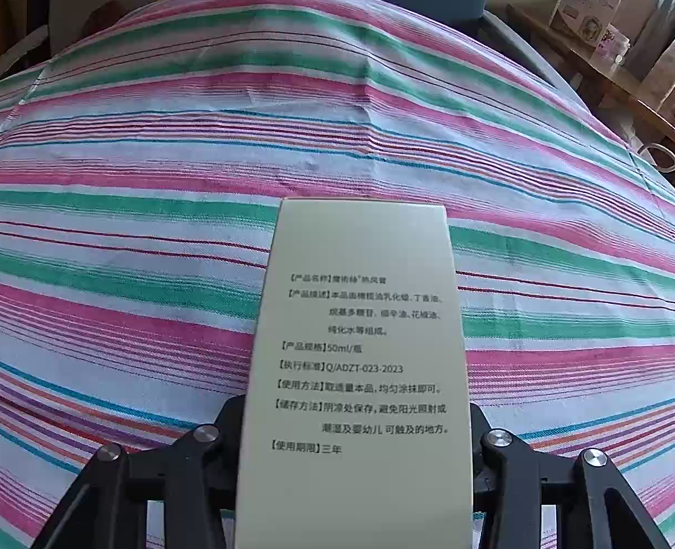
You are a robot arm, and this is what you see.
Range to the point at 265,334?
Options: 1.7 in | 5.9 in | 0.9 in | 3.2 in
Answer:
3.2 in
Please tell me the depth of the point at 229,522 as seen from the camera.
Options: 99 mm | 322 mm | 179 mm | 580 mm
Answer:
99 mm
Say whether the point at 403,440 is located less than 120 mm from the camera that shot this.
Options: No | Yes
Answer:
Yes
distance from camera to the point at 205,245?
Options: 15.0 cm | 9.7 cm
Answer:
15.0 cm
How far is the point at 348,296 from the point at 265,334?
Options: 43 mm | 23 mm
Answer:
23 mm
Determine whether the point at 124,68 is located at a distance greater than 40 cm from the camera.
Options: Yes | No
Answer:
No
